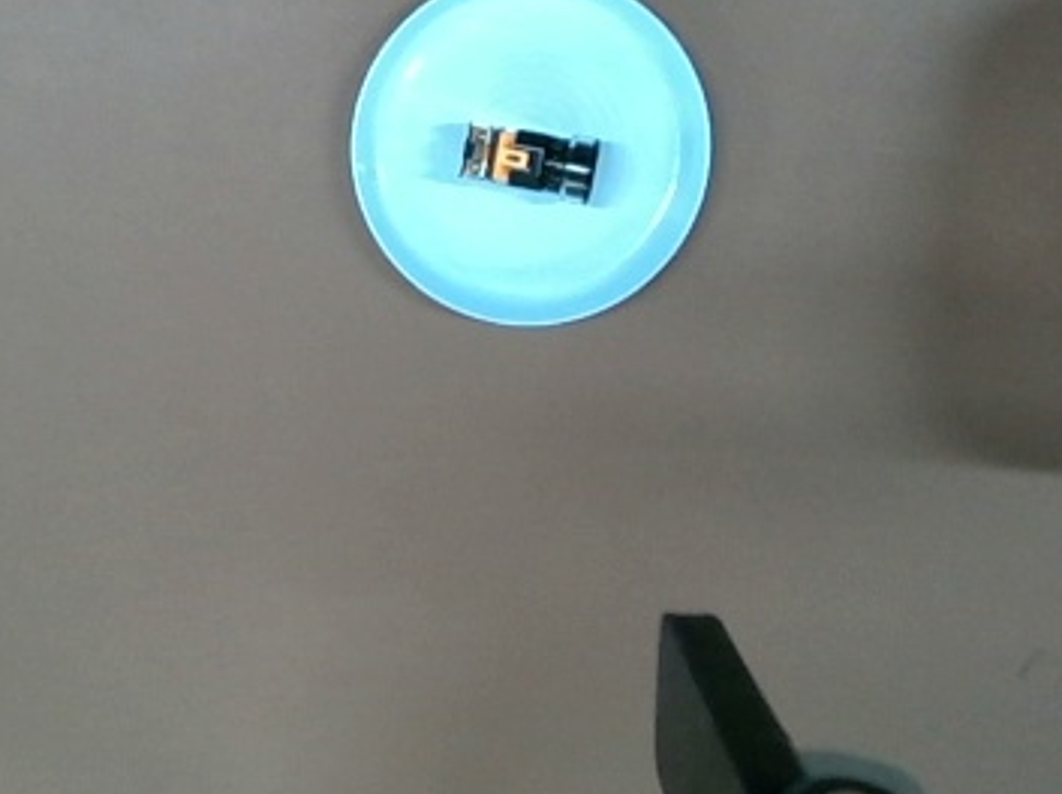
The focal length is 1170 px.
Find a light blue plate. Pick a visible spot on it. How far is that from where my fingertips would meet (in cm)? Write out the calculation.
Where the fingertips would meet: at (315, 676), depth ≈ 16.4 cm
Light blue plate: at (549, 49), depth ≈ 61.3 cm
Ahead = object depth - fingertip depth = 61.3 - 16.4 = 44.9 cm
Right of the fingertips ≈ 9.4 cm
Down from the fingertips ≈ -16.0 cm
Straight-line distance = sqrt(ahead^2 + right^2 + down^2) = sqrt(44.9^2 + 9.4^2 + (-16.0)^2) = 48.6 cm
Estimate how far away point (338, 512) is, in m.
0.655
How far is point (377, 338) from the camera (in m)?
0.643
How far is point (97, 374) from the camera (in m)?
0.657
